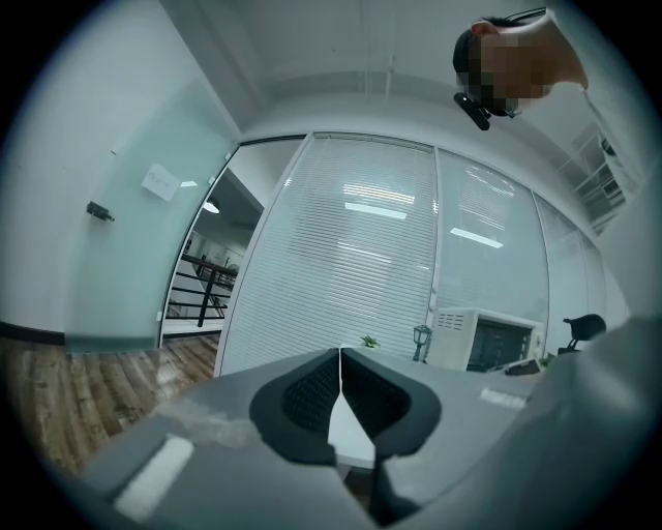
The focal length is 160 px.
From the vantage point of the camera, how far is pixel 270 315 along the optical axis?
791 mm

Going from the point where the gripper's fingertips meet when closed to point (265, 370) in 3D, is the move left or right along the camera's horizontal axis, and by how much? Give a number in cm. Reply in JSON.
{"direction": "left", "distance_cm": 4.5}

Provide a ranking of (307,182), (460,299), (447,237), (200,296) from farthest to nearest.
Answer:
(200,296) > (307,182) > (447,237) > (460,299)

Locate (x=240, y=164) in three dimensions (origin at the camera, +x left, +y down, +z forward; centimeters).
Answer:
(118.0, -132.7, 156.8)

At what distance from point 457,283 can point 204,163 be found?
7.139 feet

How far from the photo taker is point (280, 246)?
35.04 inches

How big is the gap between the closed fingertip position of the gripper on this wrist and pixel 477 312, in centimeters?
51.0

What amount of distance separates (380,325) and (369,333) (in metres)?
0.065

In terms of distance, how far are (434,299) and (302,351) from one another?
0.716 m

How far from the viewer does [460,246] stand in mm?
750

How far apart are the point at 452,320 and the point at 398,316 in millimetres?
274

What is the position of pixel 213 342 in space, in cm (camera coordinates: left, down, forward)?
(156.8, 94.4, 162.1)

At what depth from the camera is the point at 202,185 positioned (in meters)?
1.093

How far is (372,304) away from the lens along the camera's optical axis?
75.2 centimetres

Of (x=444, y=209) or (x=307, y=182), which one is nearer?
(x=444, y=209)

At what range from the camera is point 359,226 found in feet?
2.843

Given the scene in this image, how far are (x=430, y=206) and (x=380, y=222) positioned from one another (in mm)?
355

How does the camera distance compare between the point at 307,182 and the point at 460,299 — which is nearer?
the point at 460,299

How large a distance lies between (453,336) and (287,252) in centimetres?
88.0

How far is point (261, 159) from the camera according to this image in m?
1.579

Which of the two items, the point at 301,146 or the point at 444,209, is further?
the point at 301,146

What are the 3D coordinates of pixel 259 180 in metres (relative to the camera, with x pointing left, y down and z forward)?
(1.071, -1.265, 1.919)

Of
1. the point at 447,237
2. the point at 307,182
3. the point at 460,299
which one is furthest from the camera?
the point at 307,182

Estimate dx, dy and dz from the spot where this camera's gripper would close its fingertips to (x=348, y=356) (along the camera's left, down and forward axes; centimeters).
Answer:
(-0.1, 0.3, -1.6)

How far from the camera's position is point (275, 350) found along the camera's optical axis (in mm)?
742

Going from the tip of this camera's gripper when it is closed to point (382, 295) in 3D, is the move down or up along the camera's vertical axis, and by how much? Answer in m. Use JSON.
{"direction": "down", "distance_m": 0.077}

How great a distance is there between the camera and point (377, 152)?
1008mm
